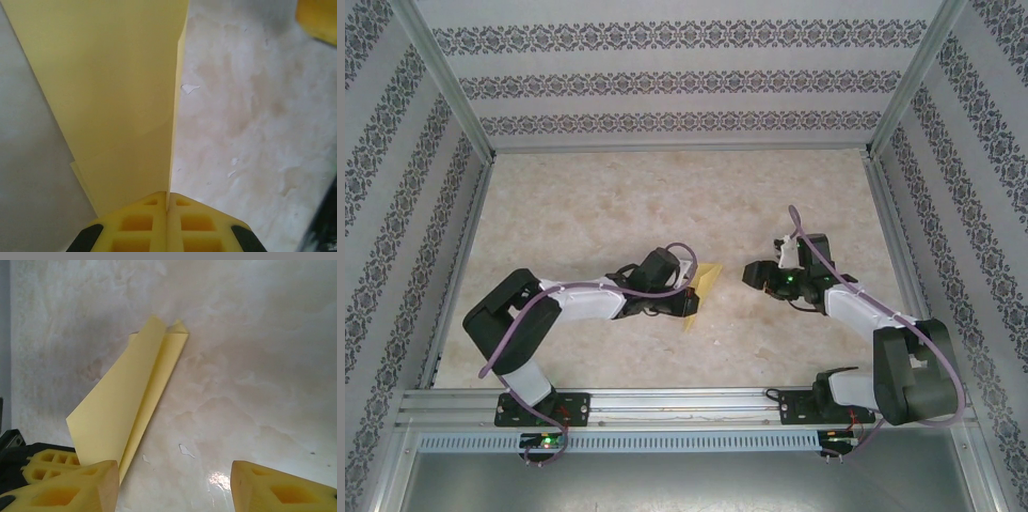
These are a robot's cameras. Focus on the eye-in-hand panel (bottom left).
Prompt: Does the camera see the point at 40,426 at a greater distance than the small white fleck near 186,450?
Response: yes

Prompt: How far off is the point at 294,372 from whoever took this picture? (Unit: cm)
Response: 11.8 cm

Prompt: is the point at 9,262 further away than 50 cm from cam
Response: yes

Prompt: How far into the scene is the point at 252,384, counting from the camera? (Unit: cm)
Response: 13.5 cm

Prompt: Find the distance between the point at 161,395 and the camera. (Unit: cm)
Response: 19.3 cm

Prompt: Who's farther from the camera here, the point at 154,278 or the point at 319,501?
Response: the point at 154,278

